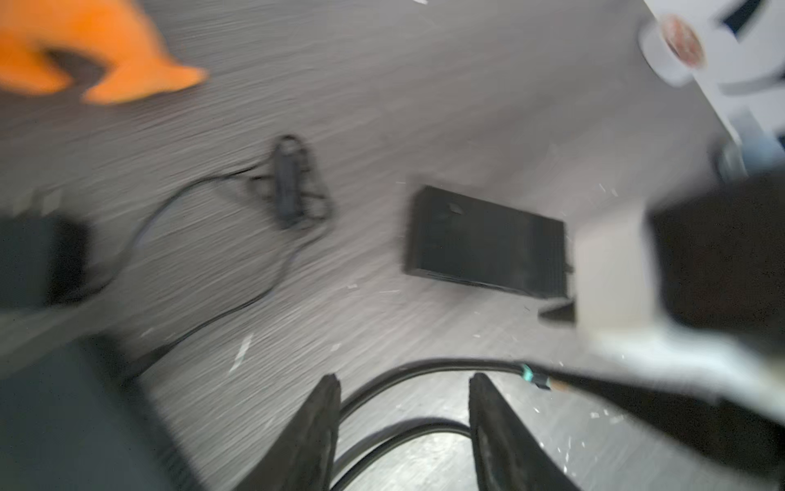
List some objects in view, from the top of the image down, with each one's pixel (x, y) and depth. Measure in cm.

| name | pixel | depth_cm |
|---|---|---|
| black power adapter | [288, 159] | 21.7 |
| black rectangular box | [453, 237] | 21.9 |
| black cable | [385, 381] | 20.6 |
| black cable | [445, 426] | 20.9 |

